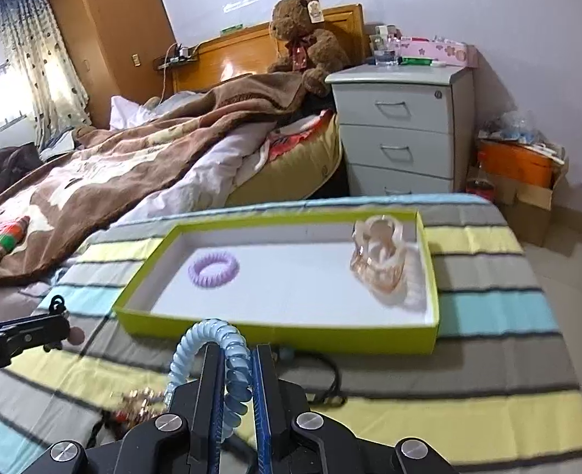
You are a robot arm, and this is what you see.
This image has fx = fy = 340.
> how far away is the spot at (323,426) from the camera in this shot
The photo places the spot at (323,426) at a depth of 74 mm.
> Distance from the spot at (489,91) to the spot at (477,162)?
The direct distance between the spot at (477,162) and the spot at (489,91) works out to 321 mm.
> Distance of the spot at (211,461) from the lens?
The spot at (211,461) has a depth from the camera of 62 mm.
